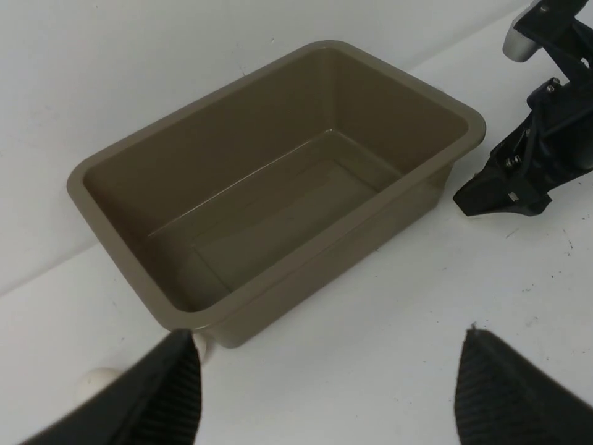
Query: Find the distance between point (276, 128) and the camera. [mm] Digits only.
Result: 586
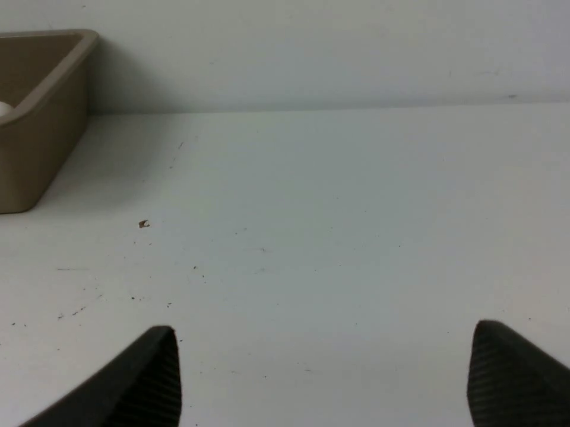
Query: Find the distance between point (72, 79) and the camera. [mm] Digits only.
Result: 512
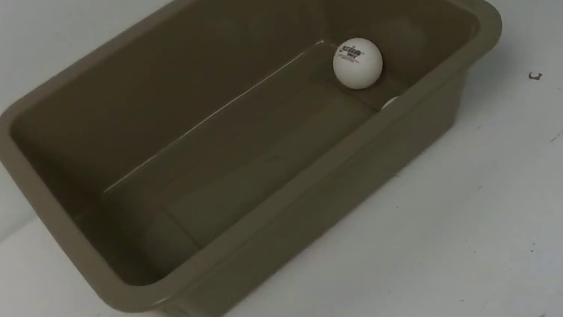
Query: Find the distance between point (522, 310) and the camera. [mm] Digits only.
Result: 400
